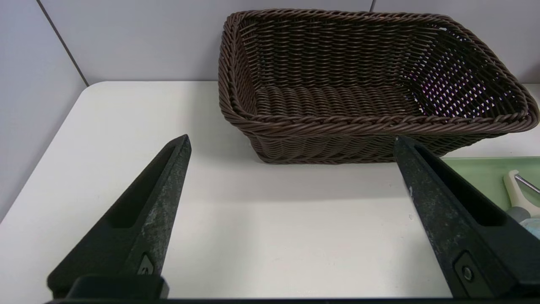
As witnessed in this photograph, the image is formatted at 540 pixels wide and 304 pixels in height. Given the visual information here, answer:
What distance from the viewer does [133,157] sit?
321 millimetres

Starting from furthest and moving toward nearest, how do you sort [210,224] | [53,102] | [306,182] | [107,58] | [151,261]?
[107,58] → [53,102] → [306,182] → [210,224] → [151,261]

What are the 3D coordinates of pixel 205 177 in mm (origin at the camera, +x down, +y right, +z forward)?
(31, -70, 306)

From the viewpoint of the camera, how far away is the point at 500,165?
324mm

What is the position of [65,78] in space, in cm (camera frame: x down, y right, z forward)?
(-9.7, -27.4, 36.6)

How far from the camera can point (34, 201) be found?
280mm

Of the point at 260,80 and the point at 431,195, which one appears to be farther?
the point at 260,80

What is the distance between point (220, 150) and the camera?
332 millimetres

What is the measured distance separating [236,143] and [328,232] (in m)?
0.151

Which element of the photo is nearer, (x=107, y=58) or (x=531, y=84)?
(x=107, y=58)

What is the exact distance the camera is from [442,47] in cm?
34.6

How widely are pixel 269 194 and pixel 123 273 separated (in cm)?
23.8

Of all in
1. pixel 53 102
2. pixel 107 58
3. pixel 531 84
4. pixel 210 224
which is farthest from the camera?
pixel 531 84

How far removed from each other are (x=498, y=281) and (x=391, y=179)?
0.264 metres

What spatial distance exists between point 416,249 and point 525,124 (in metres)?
0.147

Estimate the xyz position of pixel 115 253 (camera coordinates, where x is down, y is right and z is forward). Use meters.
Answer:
(0.025, -0.036, 0.064)

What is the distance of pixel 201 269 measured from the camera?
245 millimetres

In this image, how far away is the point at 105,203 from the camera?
0.282m

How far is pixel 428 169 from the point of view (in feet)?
0.301

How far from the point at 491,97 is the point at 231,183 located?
0.290 m

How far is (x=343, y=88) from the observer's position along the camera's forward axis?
1.298ft

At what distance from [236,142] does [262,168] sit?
2.05 inches

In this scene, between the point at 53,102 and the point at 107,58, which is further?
the point at 107,58
